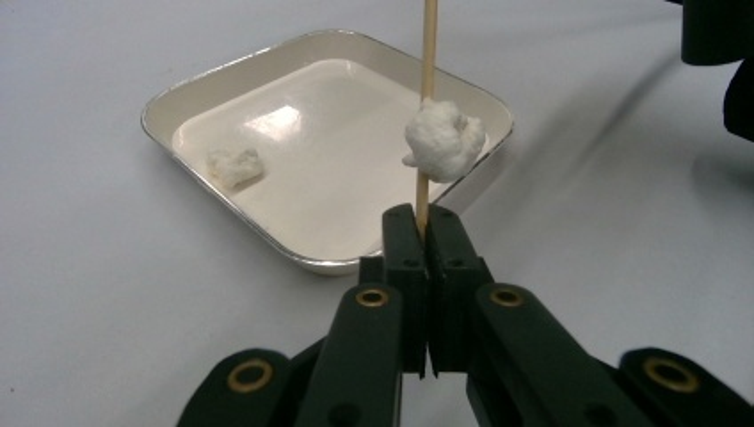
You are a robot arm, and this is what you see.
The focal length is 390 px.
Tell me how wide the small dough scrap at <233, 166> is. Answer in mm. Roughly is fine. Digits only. 15
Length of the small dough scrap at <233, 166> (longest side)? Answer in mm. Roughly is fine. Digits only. 24
